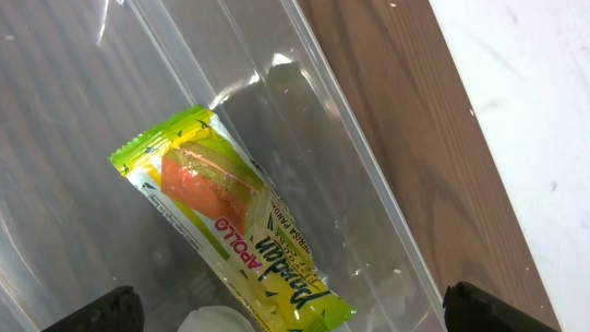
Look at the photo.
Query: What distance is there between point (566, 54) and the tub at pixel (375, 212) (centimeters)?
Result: 19.0
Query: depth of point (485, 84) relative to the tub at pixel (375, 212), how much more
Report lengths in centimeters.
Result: 6.3
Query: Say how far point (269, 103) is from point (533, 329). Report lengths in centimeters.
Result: 16.3
